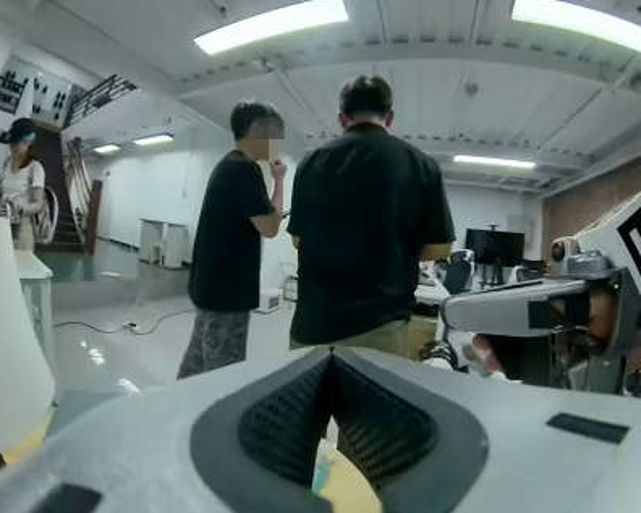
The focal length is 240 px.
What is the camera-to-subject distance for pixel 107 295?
8.137 feet

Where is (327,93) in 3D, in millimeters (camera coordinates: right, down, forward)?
(78, -1994, 2586)

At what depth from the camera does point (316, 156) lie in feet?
2.325

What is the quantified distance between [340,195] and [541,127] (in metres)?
3.634

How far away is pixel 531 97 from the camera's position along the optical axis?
1813 millimetres

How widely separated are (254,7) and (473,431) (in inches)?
98.56

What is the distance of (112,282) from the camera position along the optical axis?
254.1 centimetres

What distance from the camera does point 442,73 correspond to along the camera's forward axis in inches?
74.33

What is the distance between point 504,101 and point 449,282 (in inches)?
87.05

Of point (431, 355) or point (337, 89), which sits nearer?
point (431, 355)

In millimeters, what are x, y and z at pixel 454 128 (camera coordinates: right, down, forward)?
(1933, -1811, 2938)

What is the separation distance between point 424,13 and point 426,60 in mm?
403

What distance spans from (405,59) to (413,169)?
5.942 ft

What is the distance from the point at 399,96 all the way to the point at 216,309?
2.938 metres

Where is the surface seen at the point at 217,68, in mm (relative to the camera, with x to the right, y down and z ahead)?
(-1227, -2146, 2232)

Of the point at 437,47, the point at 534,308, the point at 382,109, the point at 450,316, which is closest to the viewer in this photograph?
the point at 534,308

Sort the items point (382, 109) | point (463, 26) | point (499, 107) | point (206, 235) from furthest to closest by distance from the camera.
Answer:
point (499, 107), point (463, 26), point (206, 235), point (382, 109)

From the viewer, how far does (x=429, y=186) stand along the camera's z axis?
61.4 centimetres

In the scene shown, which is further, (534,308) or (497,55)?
(497,55)

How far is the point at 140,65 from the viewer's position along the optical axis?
1956 mm

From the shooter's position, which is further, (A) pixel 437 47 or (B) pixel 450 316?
(A) pixel 437 47

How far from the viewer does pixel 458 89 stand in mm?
2077

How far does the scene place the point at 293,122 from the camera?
342.9 centimetres
